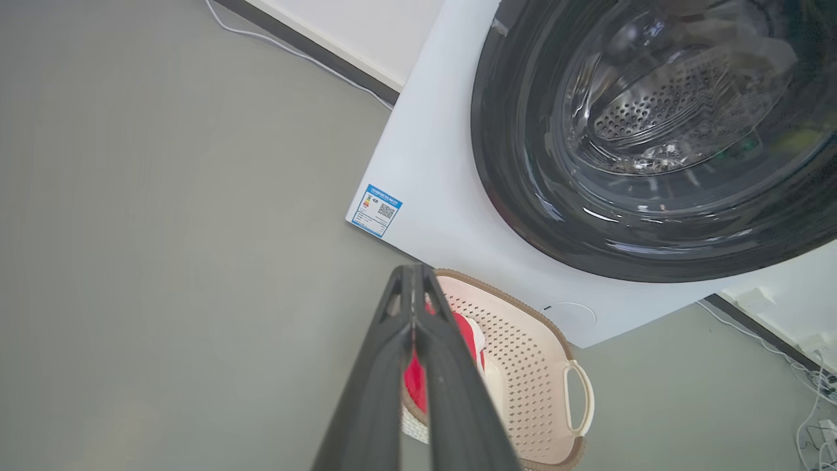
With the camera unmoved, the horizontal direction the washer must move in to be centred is left.
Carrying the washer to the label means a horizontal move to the left in the frame.
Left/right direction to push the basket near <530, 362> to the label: left.
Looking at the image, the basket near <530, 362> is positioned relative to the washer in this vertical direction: down.
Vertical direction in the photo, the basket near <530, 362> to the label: up.
